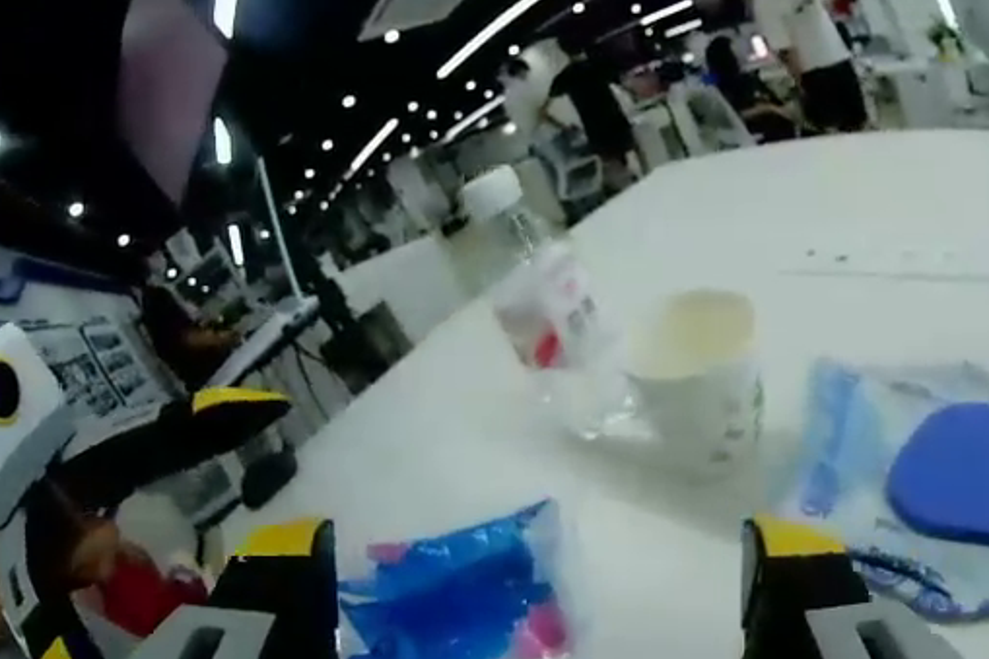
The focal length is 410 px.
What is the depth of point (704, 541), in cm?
16.5
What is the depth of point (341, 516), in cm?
31.0
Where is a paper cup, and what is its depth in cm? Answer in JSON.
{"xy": [692, 368], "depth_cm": 15.7}
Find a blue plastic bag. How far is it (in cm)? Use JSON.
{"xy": [459, 615], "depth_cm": 16.3}
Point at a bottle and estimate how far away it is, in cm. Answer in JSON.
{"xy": [554, 325], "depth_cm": 21.9}
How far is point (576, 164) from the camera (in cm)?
278.9
